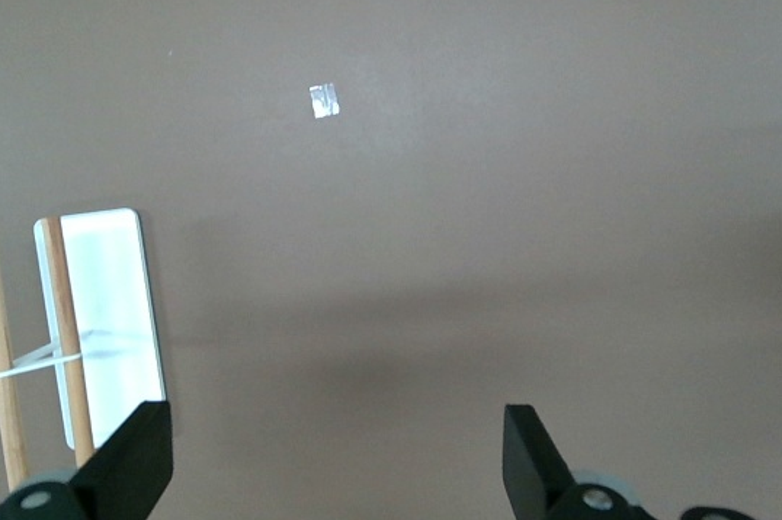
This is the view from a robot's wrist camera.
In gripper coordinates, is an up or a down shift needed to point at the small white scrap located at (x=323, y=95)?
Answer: up
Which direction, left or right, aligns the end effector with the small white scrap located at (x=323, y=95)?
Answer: left
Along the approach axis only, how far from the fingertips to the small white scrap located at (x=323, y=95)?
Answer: 40.9 cm
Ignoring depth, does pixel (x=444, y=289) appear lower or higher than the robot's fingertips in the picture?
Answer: higher
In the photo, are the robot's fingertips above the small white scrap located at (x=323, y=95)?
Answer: no
